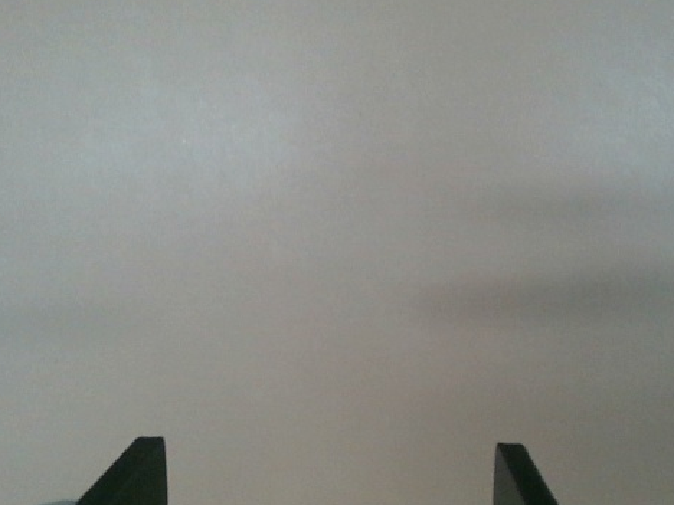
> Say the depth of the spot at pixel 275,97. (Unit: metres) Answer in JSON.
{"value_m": 0.540}
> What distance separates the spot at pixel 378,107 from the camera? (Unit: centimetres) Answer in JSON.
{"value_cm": 53.3}
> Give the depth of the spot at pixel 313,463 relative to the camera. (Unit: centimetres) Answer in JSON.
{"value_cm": 59.1}
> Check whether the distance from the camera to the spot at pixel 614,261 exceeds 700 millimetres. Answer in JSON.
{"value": false}
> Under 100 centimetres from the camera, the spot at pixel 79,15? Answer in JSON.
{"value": true}
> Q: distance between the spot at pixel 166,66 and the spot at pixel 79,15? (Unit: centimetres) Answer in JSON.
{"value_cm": 9.4}
